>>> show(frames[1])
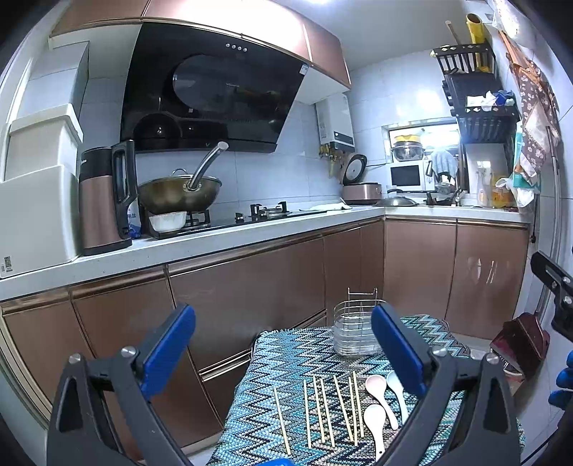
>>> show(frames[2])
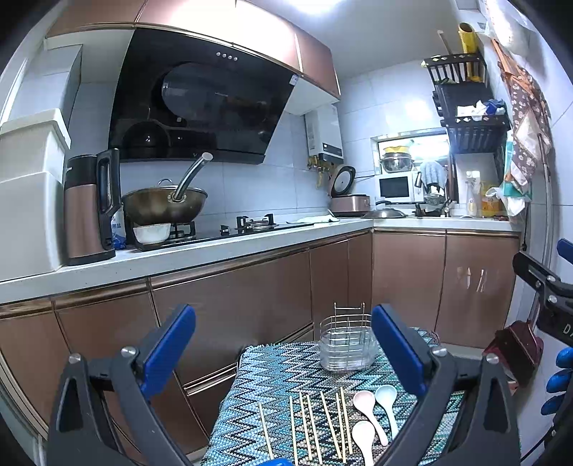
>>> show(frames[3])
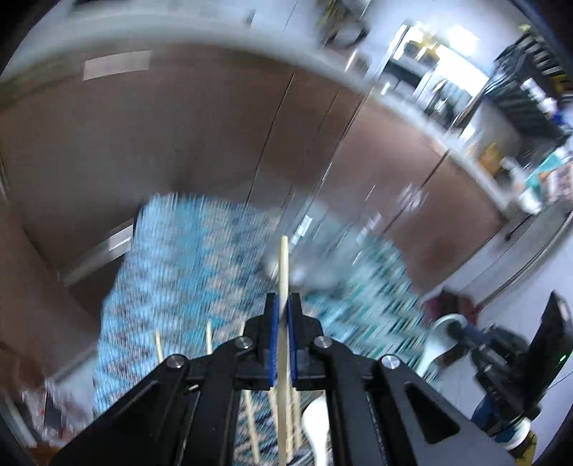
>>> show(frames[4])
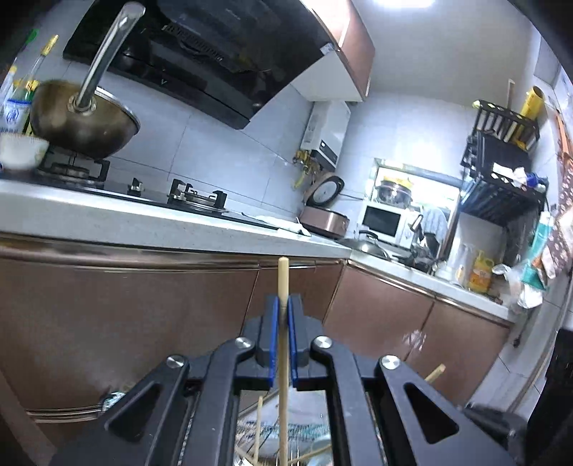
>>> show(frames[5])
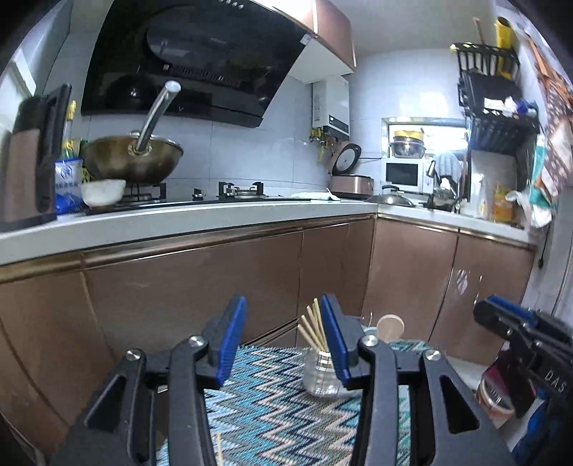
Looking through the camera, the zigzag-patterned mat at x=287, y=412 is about 12.3 inches away.
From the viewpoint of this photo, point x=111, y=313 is 11.7 inches away.
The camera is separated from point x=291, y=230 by 24.1 inches.
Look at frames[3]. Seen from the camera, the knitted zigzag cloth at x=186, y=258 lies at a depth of 12.9 inches.
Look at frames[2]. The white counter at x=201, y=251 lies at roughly 20.2 inches from the camera.
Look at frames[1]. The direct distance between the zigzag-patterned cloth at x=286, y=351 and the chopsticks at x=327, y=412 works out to 9.5 inches.
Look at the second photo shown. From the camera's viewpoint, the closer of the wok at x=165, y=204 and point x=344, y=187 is the wok at x=165, y=204.
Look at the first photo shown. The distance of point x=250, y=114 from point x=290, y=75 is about 12.4 inches.
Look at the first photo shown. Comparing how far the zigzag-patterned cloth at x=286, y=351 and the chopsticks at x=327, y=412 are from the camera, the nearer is the chopsticks.
